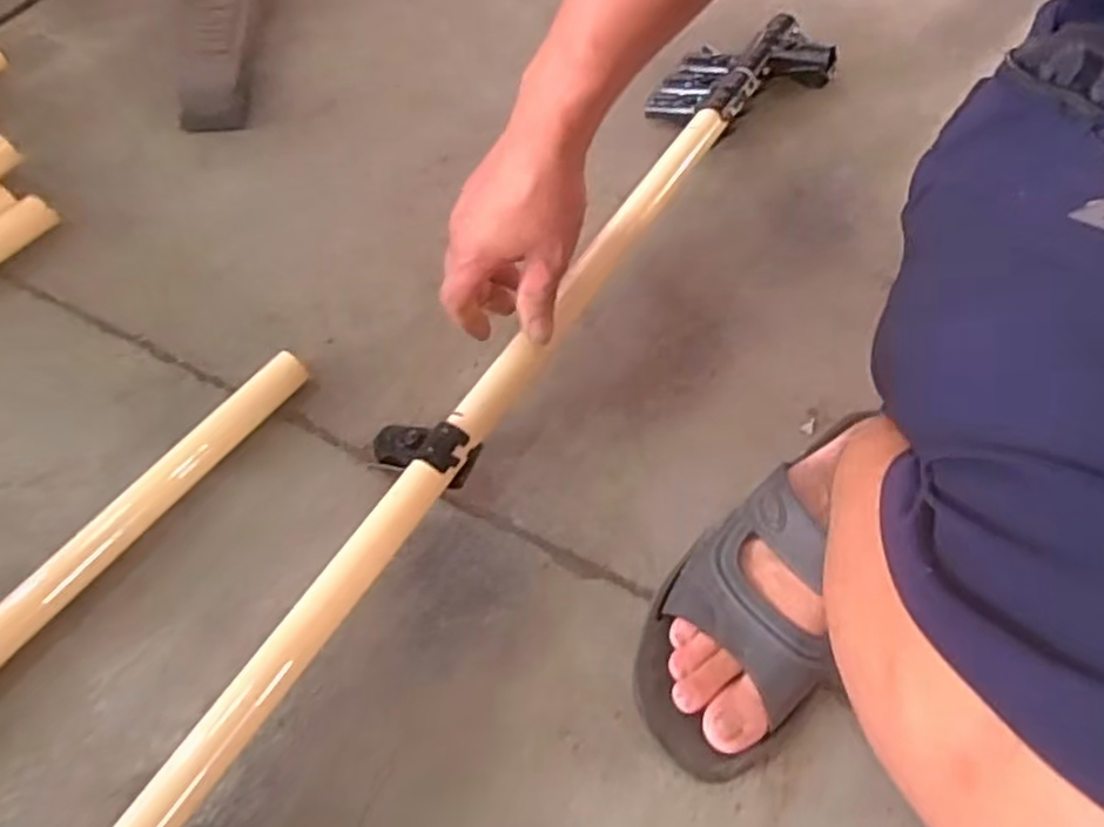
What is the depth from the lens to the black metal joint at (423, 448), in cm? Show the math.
Edge pixels: (379, 431), (475, 464)
Real size across the view ≈ 6.9 cm
Size in the image = √((475 − 379)² + (464 − 431)²) = 102 px
Focal length ≈ 800 px
Distance from the camera = focal length × real size / size in the image = 800 × 6.9 / 102 = 54.1 cm
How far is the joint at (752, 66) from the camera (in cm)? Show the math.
Edge pixels: (647, 118), (830, 45)
Real size across the view ≈ 18.0 cm
Size in the image = √((830 − 647)² + (118 − 45)²) = 197 px
Distance from the camera = focal length × real size / size in the image = 800 × 18.0 / 197 = 73.1 cm
